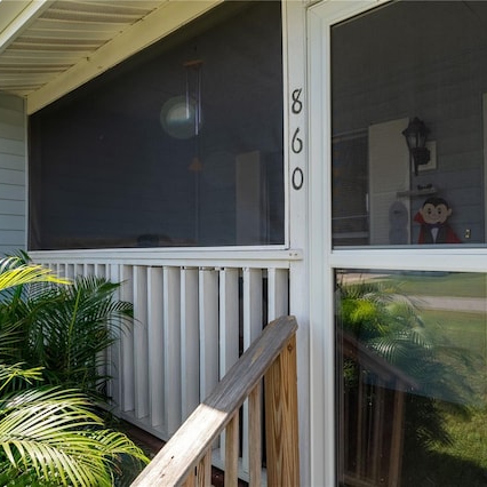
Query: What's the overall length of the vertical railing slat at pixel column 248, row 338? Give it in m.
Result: A ruler laid along the vertical railing slat at pixel column 248, row 338 would read about 0.86 meters.
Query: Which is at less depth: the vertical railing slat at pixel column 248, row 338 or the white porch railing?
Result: Depth-wise, of the vertical railing slat at pixel column 248, row 338 and the white porch railing, the nearer is the vertical railing slat.
